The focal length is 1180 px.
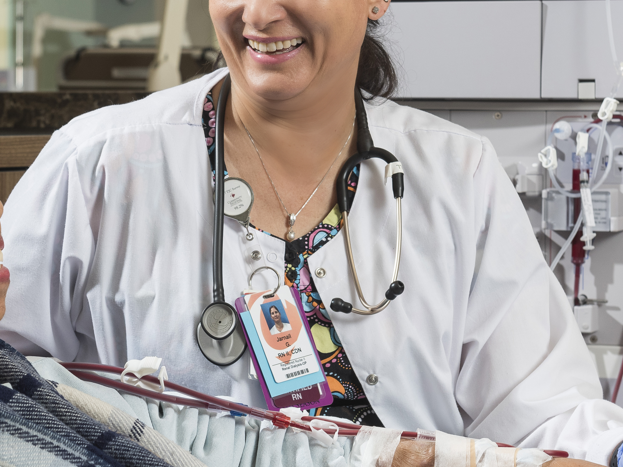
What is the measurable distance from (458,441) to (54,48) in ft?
38.4

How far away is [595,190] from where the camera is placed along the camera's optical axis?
1.93 m

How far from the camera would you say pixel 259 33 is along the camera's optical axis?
1.53m

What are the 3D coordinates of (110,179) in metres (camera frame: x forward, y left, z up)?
(1.60, 0.28, 0.07)

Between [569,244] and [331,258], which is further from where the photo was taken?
[569,244]

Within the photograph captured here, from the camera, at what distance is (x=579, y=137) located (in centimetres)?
188

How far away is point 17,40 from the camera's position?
38.7 ft

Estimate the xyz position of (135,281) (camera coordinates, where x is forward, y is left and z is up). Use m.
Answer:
(1.59, 0.24, -0.06)

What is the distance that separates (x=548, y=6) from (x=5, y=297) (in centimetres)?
102

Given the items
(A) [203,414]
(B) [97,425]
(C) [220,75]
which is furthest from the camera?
(C) [220,75]

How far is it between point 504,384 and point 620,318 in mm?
460

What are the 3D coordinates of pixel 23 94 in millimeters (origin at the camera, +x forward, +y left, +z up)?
(2717, 675, 326)

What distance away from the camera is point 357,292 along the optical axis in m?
1.60

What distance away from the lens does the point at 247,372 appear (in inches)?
61.8

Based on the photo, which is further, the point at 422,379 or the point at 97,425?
the point at 422,379

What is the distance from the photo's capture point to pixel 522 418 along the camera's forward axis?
1.55 meters

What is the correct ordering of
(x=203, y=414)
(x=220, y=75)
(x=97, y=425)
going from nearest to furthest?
(x=97, y=425), (x=203, y=414), (x=220, y=75)

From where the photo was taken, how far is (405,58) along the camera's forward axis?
6.41 ft

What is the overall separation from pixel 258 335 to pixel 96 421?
359 millimetres

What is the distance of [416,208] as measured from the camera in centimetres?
164

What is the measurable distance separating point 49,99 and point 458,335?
56.5 inches

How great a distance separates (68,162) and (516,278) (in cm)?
63
